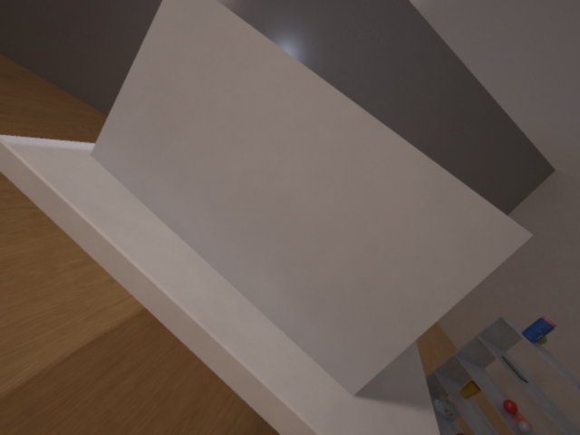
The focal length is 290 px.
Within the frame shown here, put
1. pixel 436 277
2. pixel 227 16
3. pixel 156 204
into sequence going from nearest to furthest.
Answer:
pixel 436 277, pixel 227 16, pixel 156 204

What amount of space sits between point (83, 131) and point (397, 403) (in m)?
2.766

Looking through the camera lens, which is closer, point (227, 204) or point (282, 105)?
point (282, 105)

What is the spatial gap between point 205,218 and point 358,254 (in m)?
0.165

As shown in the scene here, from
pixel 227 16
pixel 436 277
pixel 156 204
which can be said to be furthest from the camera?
pixel 156 204

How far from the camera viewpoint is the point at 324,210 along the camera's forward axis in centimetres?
27.5

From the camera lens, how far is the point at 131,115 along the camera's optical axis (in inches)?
12.71

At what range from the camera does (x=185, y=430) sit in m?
1.046

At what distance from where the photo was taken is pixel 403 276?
262 millimetres

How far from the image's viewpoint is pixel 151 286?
0.255 meters

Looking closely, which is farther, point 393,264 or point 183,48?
point 183,48

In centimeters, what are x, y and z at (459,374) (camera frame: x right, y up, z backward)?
(110.5, -102.8, -190.0)

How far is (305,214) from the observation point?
281mm

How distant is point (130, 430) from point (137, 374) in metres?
0.190

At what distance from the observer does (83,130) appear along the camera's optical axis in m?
2.297

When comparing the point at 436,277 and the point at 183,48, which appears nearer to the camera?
the point at 436,277

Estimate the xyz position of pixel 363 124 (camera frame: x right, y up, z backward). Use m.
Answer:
(0.065, 0.081, -0.254)

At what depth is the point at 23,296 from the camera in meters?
1.067

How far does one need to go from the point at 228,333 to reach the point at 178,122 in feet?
0.716

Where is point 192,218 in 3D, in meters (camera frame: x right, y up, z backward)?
(-0.107, -0.001, -0.319)

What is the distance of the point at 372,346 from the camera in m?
0.280

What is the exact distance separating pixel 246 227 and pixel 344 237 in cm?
10.2

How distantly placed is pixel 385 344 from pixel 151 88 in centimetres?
35.4
